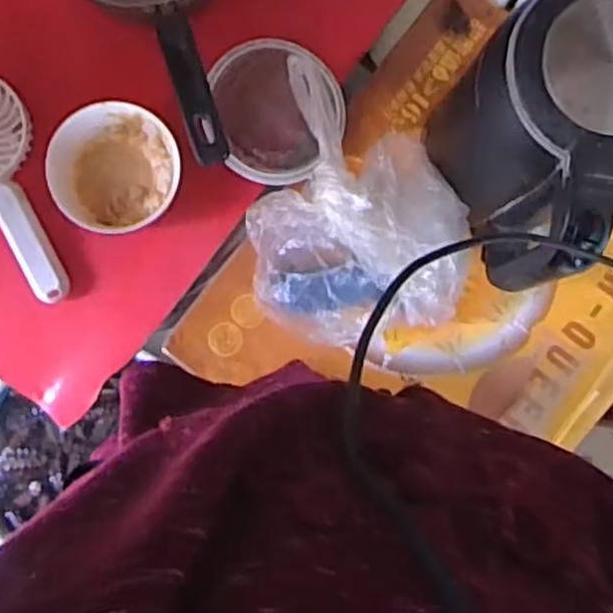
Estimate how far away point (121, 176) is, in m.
0.643
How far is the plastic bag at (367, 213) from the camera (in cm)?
64.3
